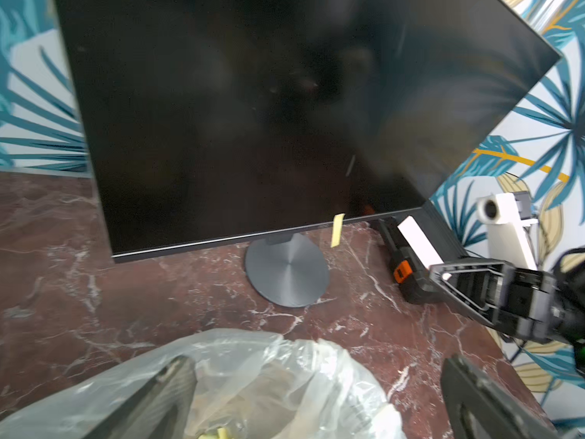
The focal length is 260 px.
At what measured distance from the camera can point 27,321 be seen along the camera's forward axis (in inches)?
16.35

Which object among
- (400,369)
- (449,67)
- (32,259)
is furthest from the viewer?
(400,369)

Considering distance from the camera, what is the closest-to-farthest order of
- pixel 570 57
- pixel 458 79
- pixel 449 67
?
pixel 449 67
pixel 458 79
pixel 570 57

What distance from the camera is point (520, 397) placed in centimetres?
56.1

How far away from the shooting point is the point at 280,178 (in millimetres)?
320

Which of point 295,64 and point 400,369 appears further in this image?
point 400,369

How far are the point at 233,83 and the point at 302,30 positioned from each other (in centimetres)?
6.6

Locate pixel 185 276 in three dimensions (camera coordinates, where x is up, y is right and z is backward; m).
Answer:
(-0.103, -0.204, -0.527)

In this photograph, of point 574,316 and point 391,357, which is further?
point 391,357

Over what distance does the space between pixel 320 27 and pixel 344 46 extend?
1.22 inches

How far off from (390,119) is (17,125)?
27.13 inches

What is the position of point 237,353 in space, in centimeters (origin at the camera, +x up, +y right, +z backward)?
(-9.5, -4.1, -20.3)

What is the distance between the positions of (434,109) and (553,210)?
53.1cm

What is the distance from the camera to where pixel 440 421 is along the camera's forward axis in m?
0.48

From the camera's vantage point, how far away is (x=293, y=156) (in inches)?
11.86

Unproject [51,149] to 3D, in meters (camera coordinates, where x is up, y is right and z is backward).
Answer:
(0.138, -0.499, -0.593)

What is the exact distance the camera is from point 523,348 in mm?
648

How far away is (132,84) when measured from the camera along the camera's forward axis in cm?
18.6

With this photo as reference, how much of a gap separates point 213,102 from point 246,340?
0.18 metres

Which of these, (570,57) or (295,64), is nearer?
(295,64)

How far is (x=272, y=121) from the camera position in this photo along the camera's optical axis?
0.826ft

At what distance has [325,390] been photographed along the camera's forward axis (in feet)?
0.69

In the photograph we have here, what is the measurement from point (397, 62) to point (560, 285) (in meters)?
0.30
